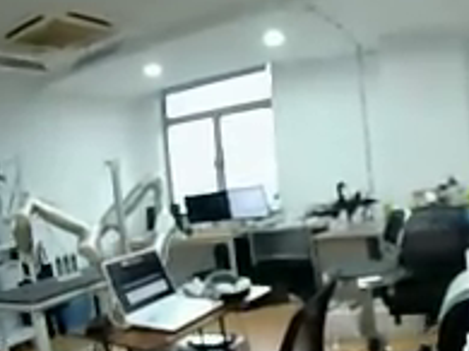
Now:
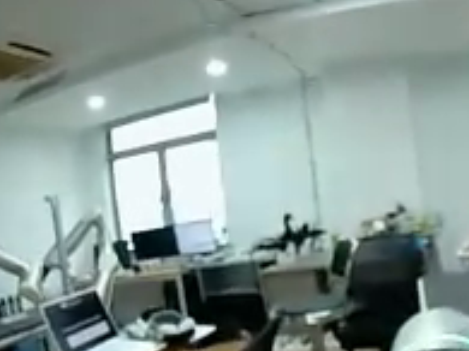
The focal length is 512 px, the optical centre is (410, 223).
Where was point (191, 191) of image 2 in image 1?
[244, 158]
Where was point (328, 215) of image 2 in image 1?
[380, 184]
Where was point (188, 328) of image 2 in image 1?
[244, 287]
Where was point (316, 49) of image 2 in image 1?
[372, 22]
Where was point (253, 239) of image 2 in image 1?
[306, 206]
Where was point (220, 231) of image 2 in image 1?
[272, 198]
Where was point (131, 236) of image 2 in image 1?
[183, 200]
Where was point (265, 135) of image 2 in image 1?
[321, 105]
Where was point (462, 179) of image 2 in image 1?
out of view
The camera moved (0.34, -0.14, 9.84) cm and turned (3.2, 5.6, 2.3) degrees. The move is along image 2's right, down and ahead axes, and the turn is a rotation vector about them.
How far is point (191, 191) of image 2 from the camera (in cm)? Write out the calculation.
In image 1: (244, 158)
Lens distortion: too large to triangulate
Depth by eye ≈ 510.4 cm
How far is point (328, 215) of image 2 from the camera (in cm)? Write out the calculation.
In image 1: (380, 184)
Lens distortion: small
With the camera's turn undone = (380, 184) rotated by (-3.2, -5.6, -2.3) degrees = (328, 215)
Shift in x = 328 - 328 = 0 px, too small to triangulate
Depth by eye ≈ 502.2 cm
